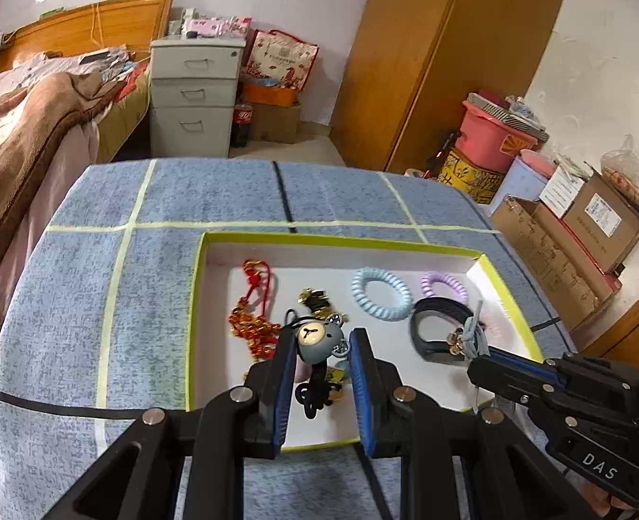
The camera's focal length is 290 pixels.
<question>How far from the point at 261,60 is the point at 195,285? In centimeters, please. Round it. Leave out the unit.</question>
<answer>149</answer>
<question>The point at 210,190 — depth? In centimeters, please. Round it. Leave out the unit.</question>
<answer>29</answer>
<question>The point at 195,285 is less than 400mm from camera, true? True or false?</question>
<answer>True.</answer>
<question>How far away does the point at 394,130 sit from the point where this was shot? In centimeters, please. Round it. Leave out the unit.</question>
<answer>103</answer>
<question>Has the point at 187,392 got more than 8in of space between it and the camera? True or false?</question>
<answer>False.</answer>
